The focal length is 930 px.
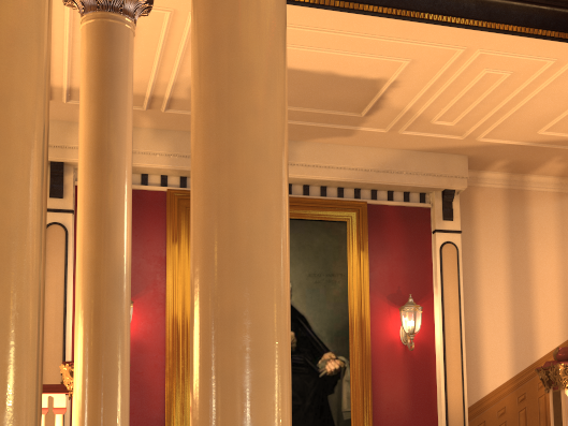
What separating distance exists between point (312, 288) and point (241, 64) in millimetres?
8493

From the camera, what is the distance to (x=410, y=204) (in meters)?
12.4

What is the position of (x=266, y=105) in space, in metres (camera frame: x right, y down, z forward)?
(-0.06, -0.37, 3.43)

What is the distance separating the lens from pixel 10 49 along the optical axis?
2.42 meters

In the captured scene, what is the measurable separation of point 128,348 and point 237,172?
329 centimetres

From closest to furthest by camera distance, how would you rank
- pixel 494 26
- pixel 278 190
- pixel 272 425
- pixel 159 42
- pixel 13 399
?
1. pixel 13 399
2. pixel 272 425
3. pixel 278 190
4. pixel 494 26
5. pixel 159 42

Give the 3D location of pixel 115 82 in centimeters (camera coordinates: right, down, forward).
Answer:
(-113, -86, 671)

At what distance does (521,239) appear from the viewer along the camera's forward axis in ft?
42.5

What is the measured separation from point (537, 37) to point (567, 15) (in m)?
0.34

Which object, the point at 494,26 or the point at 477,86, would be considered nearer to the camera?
the point at 494,26

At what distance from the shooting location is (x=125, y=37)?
6846 millimetres

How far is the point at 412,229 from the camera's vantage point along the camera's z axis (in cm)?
1234

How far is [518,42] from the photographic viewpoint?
30.3 feet

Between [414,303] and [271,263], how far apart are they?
8698 mm

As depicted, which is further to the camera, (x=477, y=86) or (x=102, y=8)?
(x=477, y=86)

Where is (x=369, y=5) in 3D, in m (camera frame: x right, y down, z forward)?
(0.69, -1.67, 7.84)

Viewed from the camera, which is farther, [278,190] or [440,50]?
[440,50]

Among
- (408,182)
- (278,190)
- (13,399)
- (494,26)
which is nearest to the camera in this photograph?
(13,399)

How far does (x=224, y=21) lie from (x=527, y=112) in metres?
8.06

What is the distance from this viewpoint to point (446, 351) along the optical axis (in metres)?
11.9

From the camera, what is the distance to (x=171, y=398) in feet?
36.1

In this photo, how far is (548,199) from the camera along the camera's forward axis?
13.2 metres

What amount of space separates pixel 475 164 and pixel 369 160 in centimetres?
167
